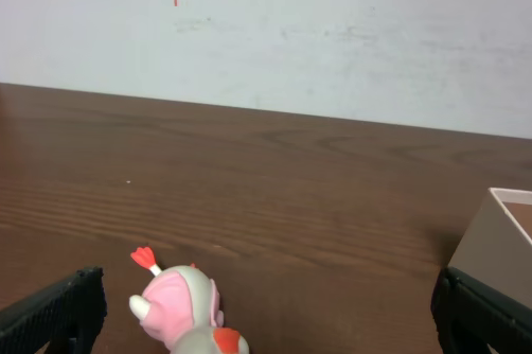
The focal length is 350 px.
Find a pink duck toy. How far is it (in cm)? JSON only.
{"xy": [175, 307], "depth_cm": 22.0}
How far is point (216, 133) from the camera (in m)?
0.529
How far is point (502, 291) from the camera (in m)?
0.240
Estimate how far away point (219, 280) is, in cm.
29.8
